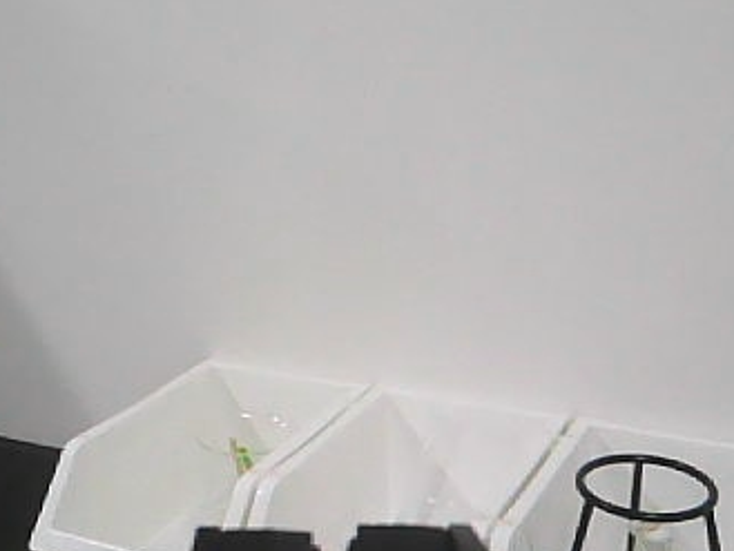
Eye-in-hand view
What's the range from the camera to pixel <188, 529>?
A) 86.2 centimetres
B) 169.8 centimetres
A
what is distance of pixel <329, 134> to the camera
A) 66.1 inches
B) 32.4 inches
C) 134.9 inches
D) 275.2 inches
B
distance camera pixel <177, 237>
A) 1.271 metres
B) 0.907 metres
B
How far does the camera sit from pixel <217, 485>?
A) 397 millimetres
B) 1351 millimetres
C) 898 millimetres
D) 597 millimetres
C
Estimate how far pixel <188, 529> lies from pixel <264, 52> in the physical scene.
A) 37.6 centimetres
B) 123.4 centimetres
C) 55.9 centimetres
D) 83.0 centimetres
A
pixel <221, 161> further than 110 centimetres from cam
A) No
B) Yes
A
